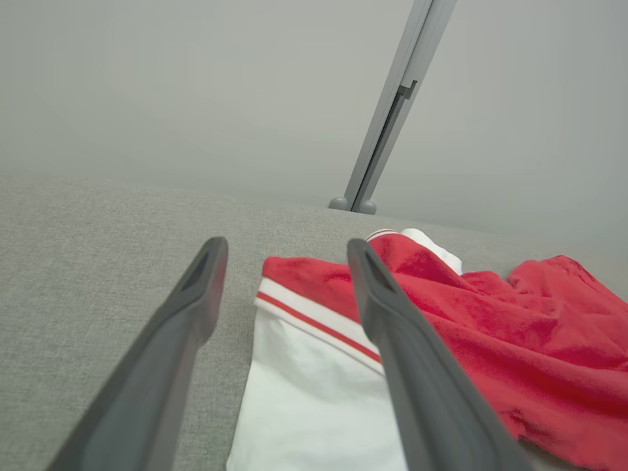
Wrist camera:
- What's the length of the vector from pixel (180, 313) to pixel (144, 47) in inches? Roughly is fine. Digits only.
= 23
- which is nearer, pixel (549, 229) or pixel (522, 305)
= pixel (522, 305)
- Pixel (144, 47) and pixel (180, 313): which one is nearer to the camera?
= pixel (180, 313)
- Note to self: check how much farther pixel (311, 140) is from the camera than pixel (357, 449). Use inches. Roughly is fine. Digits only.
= 18
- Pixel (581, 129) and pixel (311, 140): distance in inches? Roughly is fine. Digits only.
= 23
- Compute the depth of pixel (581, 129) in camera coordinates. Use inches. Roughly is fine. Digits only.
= 27
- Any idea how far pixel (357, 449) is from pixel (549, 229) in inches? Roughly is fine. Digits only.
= 36
